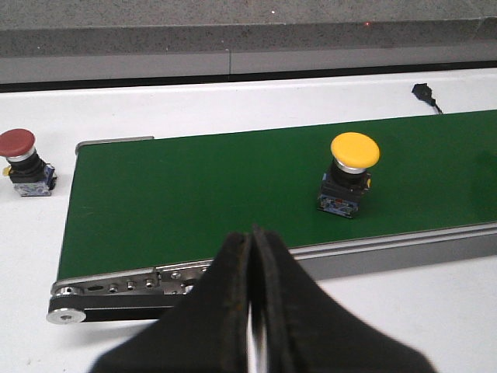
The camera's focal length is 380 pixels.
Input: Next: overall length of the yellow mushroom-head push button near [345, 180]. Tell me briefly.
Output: Lengthwise, the yellow mushroom-head push button near [345, 180] comes in at around 7.7cm.
